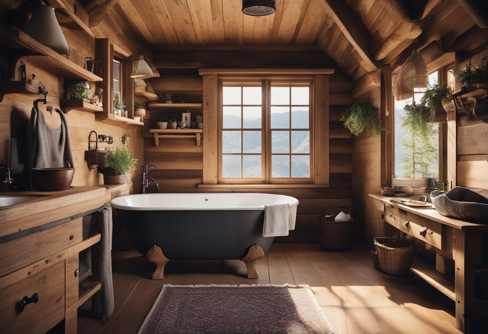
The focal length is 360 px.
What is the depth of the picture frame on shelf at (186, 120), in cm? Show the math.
Opposite edges: (186, 112), (186, 128)
Physical size ~ 21.5 cm
Size in pixels = 128 - 112 = 16 px
Distance = focal length * physical size / size in pixels = 360 * 21.5 / 16 = 483.8 cm
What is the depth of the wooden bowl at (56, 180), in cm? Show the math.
Opposite edges: (31, 179), (73, 178)
Physical size ~ 26.7 cm
Size in pixels = sqrt((73 - 31)**2 + (179 - 178)**2) = 42 px
Distance = focal length * physical size / size in pixels = 360 * 26.7 / 42 = 228.9 cm
